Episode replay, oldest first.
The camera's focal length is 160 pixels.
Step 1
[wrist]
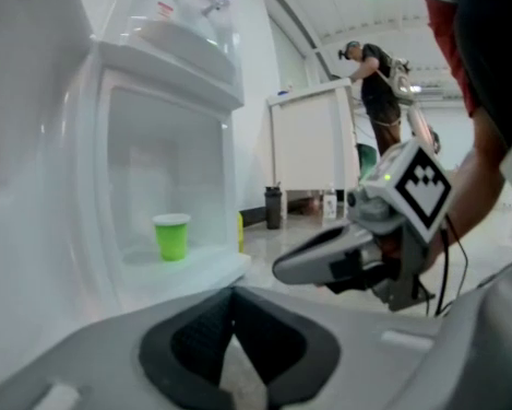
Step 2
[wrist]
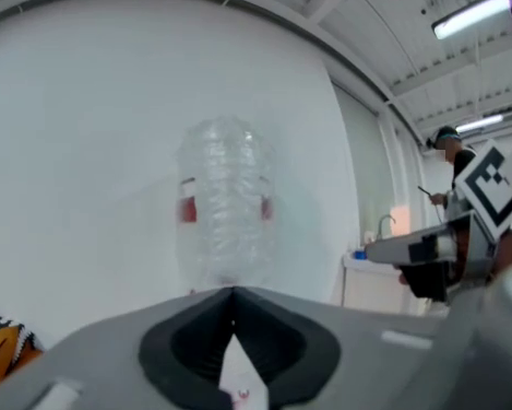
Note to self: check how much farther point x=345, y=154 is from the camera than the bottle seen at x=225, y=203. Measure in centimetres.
82.9 cm.

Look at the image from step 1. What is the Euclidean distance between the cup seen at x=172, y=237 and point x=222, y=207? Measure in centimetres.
12.2 cm.

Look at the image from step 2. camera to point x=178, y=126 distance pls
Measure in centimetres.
58.0 cm.

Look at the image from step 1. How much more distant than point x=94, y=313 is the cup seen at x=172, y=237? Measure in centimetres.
15.8 cm.

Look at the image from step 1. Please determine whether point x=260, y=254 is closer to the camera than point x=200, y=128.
Nope.

